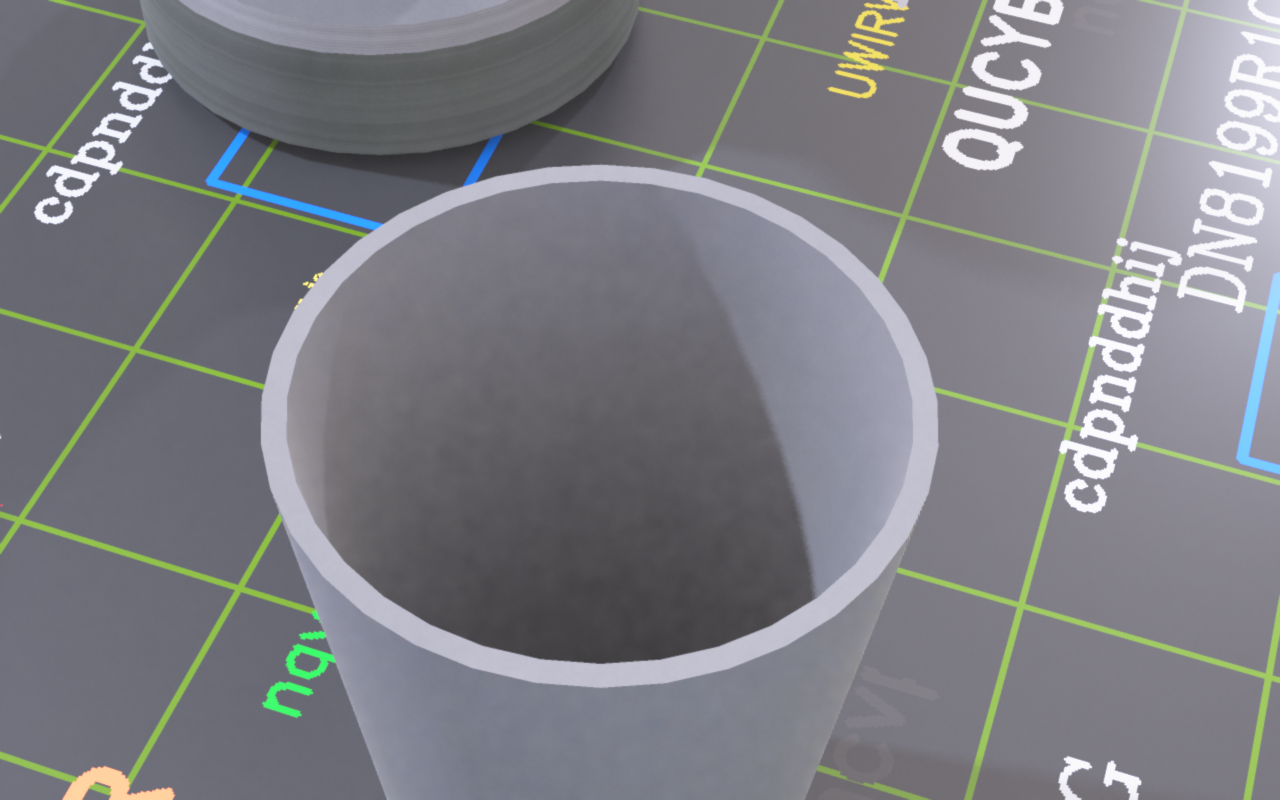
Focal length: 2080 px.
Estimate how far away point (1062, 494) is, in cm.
38.4
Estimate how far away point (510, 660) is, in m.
0.225
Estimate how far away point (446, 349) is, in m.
0.284
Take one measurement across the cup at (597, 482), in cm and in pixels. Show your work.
Real span ~ 7.7 cm
Edge pixels: (269, 482), (930, 482)
Span in pixels = 930 - 269 = 661 px
